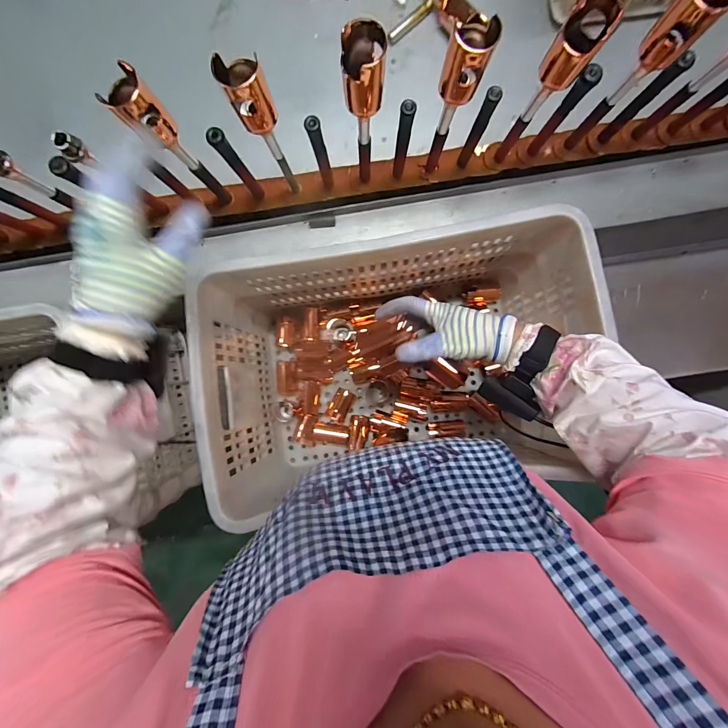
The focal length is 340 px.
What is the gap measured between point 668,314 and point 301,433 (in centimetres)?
80.3

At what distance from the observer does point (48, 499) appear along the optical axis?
26.0 cm

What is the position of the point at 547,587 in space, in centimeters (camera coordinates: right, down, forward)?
(11.1, 13.6, 20.6)

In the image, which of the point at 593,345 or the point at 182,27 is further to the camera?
the point at 182,27

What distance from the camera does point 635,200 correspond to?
510 millimetres

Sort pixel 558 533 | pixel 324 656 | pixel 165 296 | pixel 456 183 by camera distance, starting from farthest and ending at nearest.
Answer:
pixel 456 183 → pixel 165 296 → pixel 558 533 → pixel 324 656

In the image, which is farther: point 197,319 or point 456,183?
point 456,183

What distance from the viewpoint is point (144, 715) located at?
183mm

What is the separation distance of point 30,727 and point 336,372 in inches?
21.97

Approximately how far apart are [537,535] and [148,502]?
566 millimetres

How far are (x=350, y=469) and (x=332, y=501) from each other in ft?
0.113

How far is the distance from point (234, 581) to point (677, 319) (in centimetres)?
90.6

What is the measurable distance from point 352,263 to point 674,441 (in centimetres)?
39.3

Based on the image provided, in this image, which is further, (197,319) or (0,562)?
(197,319)

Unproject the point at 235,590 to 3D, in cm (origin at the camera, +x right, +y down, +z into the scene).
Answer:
(-9.5, 16.7, 25.1)

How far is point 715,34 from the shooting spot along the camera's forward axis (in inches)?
18.37

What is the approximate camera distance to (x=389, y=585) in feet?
0.718

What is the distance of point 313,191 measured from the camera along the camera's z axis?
0.530 meters

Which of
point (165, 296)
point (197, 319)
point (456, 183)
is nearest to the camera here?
point (165, 296)

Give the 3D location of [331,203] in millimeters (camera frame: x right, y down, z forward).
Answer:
(-52, -254, 538)

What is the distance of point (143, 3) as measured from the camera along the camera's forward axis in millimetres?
550

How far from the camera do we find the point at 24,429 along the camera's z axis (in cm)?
26.4

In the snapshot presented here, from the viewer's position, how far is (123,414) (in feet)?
0.998
